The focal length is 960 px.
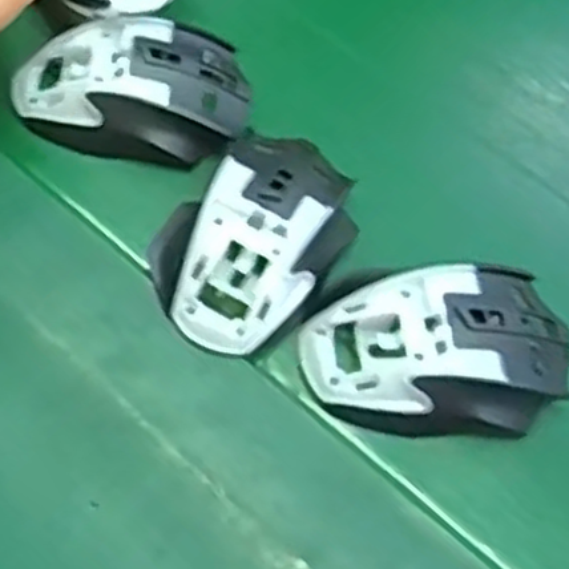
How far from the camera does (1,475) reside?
38.6 cm

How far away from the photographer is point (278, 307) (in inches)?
16.72

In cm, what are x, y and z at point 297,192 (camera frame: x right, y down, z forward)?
(0.6, -4.2, 43.4)

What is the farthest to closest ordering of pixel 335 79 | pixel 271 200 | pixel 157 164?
pixel 335 79 > pixel 157 164 > pixel 271 200

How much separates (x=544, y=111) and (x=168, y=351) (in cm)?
25.8

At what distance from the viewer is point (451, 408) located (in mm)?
419

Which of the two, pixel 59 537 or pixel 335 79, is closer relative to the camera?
pixel 59 537

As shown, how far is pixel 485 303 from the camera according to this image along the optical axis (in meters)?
0.426

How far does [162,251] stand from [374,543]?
0.151m

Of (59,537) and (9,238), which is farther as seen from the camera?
(9,238)

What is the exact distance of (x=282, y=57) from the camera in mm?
786

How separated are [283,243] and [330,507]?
0.109 m

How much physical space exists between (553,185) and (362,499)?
0.203 meters

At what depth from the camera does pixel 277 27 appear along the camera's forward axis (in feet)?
2.570

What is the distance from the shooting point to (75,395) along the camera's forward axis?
0.405 metres

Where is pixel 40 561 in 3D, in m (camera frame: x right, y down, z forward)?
(-0.094, 0.105, 0.375)

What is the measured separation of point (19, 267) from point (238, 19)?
44.8cm

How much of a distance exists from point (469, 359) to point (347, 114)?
375 millimetres

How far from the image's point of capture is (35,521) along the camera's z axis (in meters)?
0.380

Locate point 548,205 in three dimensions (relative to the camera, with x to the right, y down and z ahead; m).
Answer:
(0.135, -0.042, 0.507)

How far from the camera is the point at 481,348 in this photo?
1.377ft

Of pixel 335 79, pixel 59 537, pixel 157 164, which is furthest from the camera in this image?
pixel 335 79
